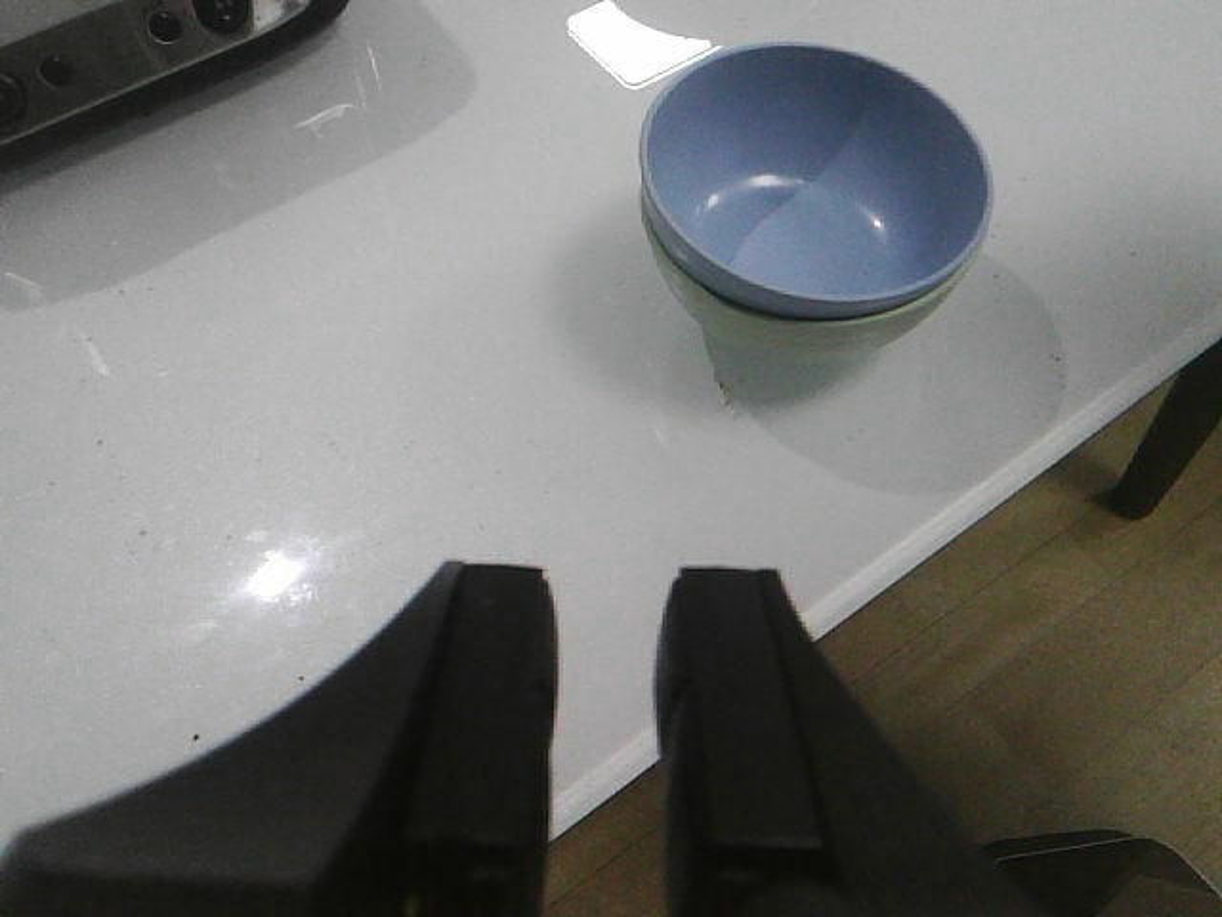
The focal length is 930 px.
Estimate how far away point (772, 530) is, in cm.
35.2
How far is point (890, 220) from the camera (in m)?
0.401
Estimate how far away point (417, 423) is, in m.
0.387
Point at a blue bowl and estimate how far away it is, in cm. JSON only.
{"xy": [816, 186], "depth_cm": 41.6}
